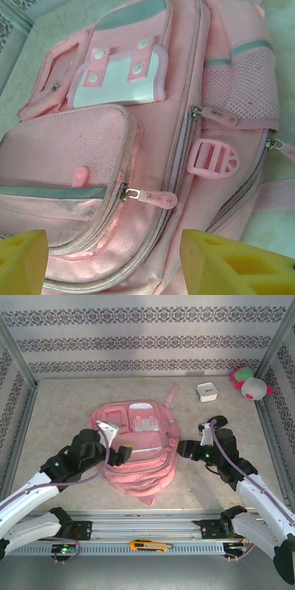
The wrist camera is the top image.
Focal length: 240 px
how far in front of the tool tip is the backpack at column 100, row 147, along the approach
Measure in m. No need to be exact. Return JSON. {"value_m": 0.13}
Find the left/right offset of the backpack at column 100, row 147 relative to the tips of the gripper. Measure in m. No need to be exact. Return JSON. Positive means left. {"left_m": 0.01}
